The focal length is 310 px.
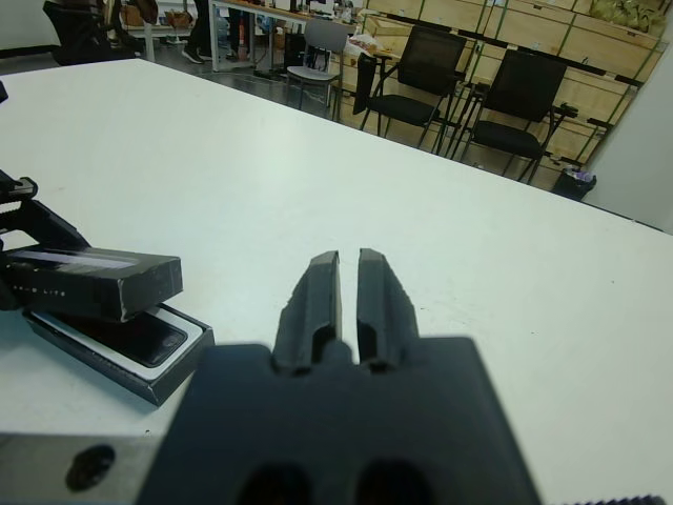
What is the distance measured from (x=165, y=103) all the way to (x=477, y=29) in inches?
93.81

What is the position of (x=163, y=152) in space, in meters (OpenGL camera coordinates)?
(-0.246, 0.158, -0.417)

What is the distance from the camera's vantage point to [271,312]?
0.810 ft

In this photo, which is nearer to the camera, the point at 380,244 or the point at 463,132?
the point at 380,244

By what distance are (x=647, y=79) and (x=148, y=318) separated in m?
2.82

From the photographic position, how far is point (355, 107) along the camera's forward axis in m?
2.28

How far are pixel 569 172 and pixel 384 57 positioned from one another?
5.067 ft

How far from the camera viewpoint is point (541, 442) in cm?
20.6

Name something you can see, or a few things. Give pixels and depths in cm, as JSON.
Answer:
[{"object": "box", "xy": [159, 380], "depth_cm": 17.1}, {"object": "lid", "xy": [94, 282], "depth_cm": 16.6}]

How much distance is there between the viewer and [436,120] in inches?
89.97

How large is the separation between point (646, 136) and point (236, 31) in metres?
3.86

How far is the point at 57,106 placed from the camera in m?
0.47

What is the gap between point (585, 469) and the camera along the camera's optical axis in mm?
197

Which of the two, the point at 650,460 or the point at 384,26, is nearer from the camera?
the point at 650,460

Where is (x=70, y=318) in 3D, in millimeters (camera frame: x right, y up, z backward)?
(-169, -30, -188)

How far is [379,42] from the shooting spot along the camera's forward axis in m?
2.42

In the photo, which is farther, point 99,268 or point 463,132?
point 463,132

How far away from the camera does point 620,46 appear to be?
181.6cm
